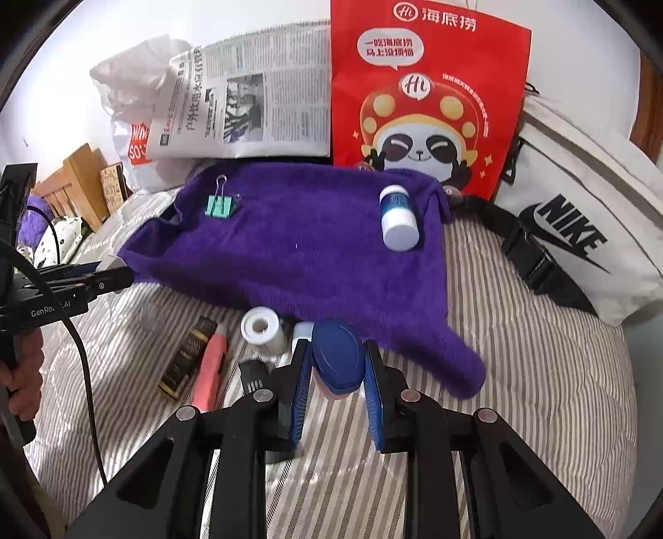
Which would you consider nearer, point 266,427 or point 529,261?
point 266,427

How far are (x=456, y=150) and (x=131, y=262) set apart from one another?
39.9cm

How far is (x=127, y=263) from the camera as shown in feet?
0.70

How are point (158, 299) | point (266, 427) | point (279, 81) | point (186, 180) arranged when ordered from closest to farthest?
point (266, 427) → point (158, 299) → point (279, 81) → point (186, 180)

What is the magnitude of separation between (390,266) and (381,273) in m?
0.01

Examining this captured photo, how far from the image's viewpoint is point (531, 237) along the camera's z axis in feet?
0.72

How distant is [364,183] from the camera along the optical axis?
0.996 feet

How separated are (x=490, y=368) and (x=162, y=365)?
28.3 centimetres

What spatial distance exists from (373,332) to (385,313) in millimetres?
17

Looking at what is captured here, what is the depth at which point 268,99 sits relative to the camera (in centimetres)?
27.1

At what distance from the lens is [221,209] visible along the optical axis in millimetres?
291

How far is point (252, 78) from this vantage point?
0.816ft

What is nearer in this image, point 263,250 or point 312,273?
point 312,273

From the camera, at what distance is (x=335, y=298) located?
0.22 meters

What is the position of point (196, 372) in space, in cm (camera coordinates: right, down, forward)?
(-11.5, 7.5, 17.7)

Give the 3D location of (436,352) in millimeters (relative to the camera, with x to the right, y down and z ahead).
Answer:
(69, 50, 164)

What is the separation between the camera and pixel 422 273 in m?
0.22
